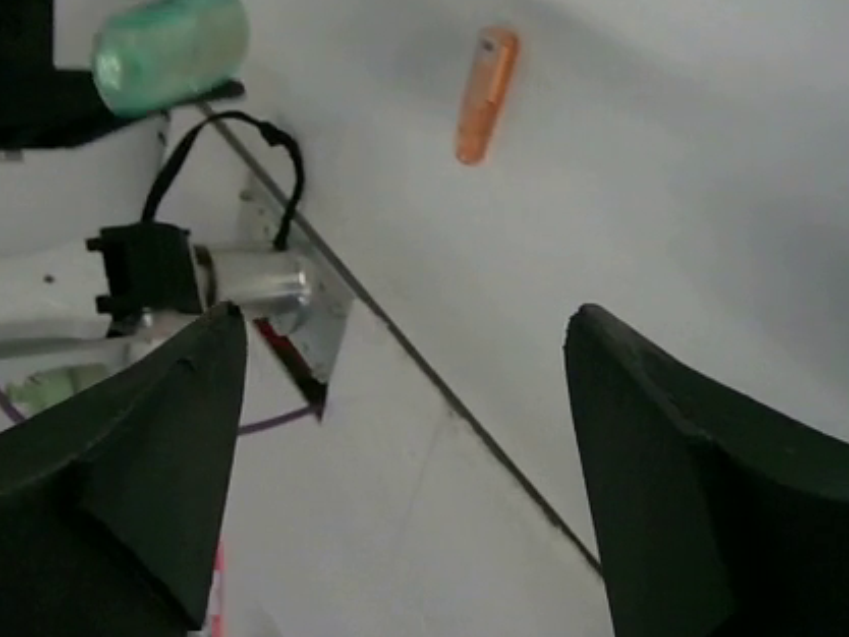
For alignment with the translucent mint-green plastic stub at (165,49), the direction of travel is left.
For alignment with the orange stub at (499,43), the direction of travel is right.
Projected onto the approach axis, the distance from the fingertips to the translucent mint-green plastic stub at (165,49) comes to 90 mm.
